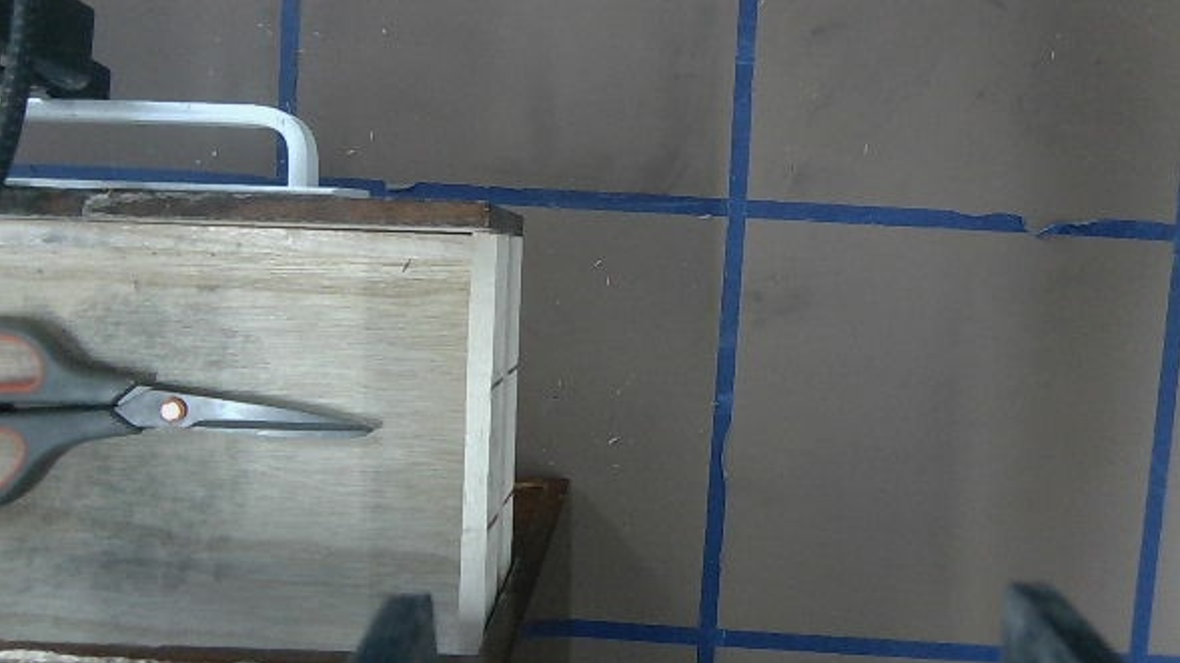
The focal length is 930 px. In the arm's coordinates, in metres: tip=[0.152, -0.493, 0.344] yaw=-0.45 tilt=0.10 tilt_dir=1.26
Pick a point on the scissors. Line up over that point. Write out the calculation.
Scissors: pixel (63, 401)
Spot straight below the gripper: (680, 375)
Gap right in the image ≈ -0.236 m
Gap up in the image ≈ 0.014 m, after correcting for the viewing angle (in raw pixels, the point is below the landing spot)
Image right, in the arm's axes = (cos(yaw), sin(yaw)) = (cos(-0.45), sin(-0.45)) = (0.900, -0.435)
Image up, in the arm's axes = (-sin(yaw), cos(yaw)) = (0.435, 0.900)
Move = gap right · image right + gap up · image up = -0.236 · (0.900, -0.435) + 0.014 · (0.435, 0.900) = (-0.206, 0.115) m
Target = tip + move = (0.152, -0.493) + (-0.206, 0.115) = (-0.054, -0.378) m
Distance to move = √((-0.206)² + 0.115²) = 0.236 m
Lined up before moving (within 0.02 m)? 0.236 ≥ 0.02, so no
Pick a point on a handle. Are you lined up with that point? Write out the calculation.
Handle: pixel (35, 437)
Spot straight below the gripper: (680, 375)
Gap right in the image ≈ -0.242 m
Gap up in the image ≈ 0.002 m
Image right, in the arm's axes = (cos(yaw), sin(yaw)) = (cos(-0.45), sin(-0.45)) = (0.900, -0.435)
Image up, in the arm's axes = (-sin(yaw), cos(yaw)) = (0.435, 0.900)
Move = gap right · image right + gap up · image up = -0.242 · (0.900, -0.435) + 0.002 · (0.435, 0.900) = (-0.217, 0.107) m
Target = tip + move = (0.152, -0.493) + (-0.217, 0.107) = (-0.065, -0.386) m
Distance to move = √((-0.217)² + 0.107²) = 0.242 m
Lined up (within 0.02 m)? 0.242 ≥ 0.02, so no
